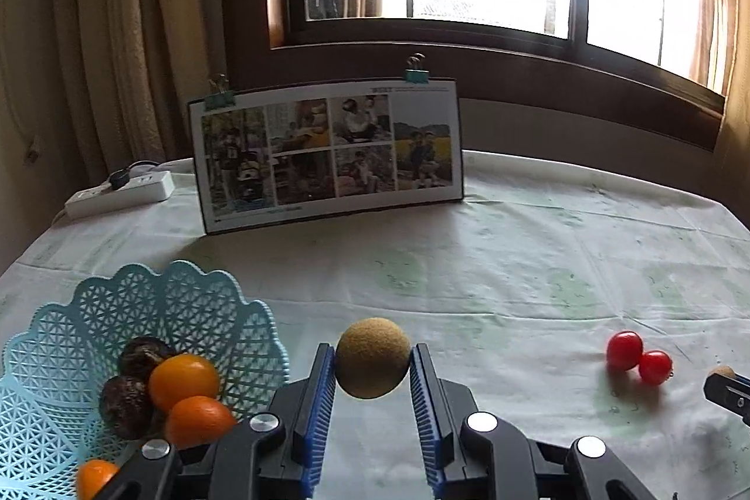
Operator: What gripper opening do I need for the brown round fruit located at 372,356? Tell me briefly.
Robot: 2.4 cm or so.
Operator: how far the brown round fruit located at 372,356 from the light blue lattice basket located at 72,347
Tell me briefly.
Robot: Looks like 23.4 cm.
